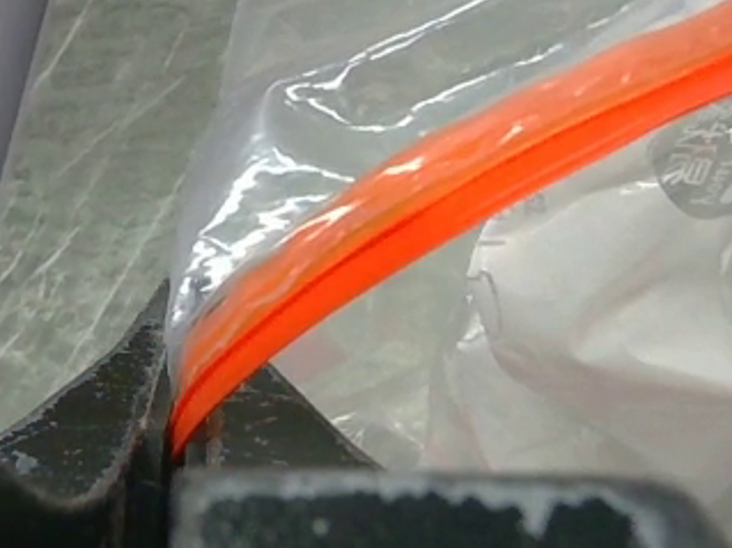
Is the spot at (379, 230) or is the spot at (72, 216) the farther one from the camera?
[1] the spot at (379, 230)
[2] the spot at (72, 216)
=> 2
Need to know if the spot at (519, 517) is further from the camera than the spot at (159, 358).
[1] Yes
[2] No
=> 2
Say the depth of the spot at (531, 152).
[1] 11.3 cm
[2] 7.8 cm
[3] 16.5 cm
=> 1
Looking at this photo, what's the depth of the spot at (157, 44)?
[1] 49.8 cm
[2] 29.0 cm
[3] 85.5 cm
[4] 16.9 cm
=> 1
the spot at (81, 143) further than 20 cm from cam
[1] Yes
[2] No
=> 1
Say how far the spot at (379, 230) is from the spot at (72, 216).
[1] 186.2 cm
[2] 41.2 cm
[3] 19.4 cm
[4] 87.6 cm
=> 2
I want to know how far the spot at (81, 143) is from the spot at (159, 358).
[1] 17.7 cm
[2] 42.5 cm
[3] 27.4 cm
[4] 11.4 cm
=> 2
